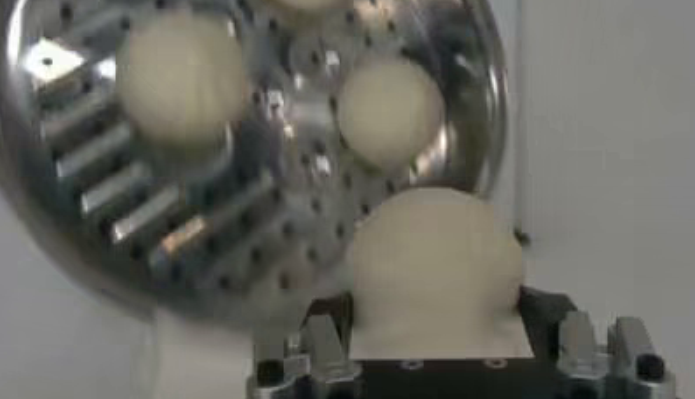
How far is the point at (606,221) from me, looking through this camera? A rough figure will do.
50 centimetres

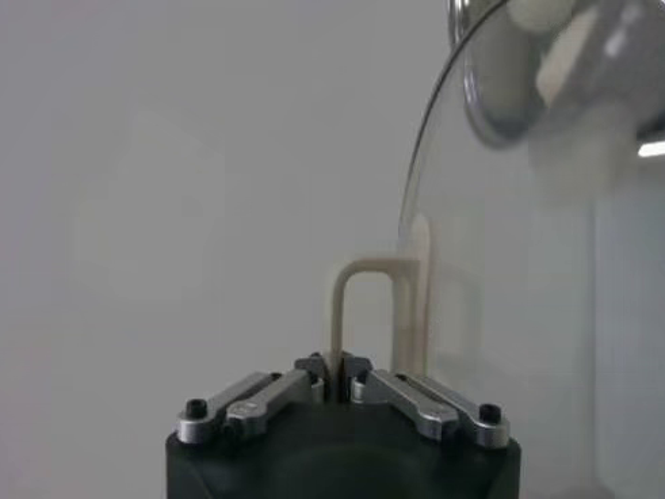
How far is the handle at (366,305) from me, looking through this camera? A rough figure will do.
60 centimetres

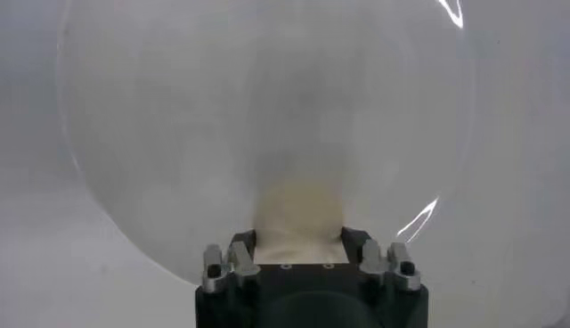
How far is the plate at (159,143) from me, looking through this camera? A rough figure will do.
22 centimetres

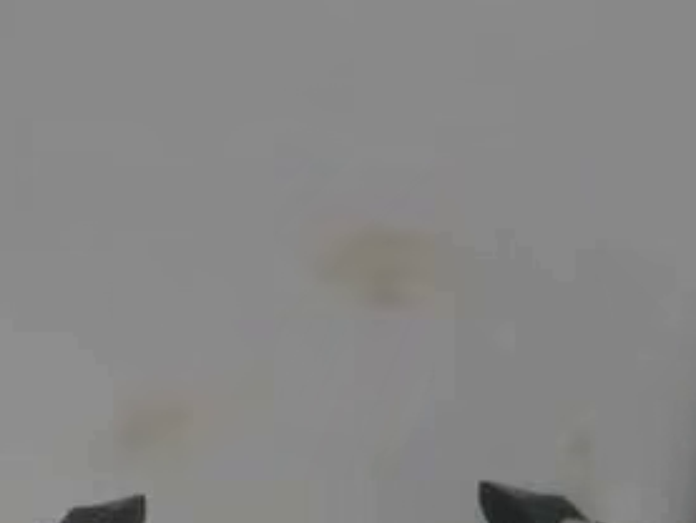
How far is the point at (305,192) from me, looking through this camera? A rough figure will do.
70 centimetres

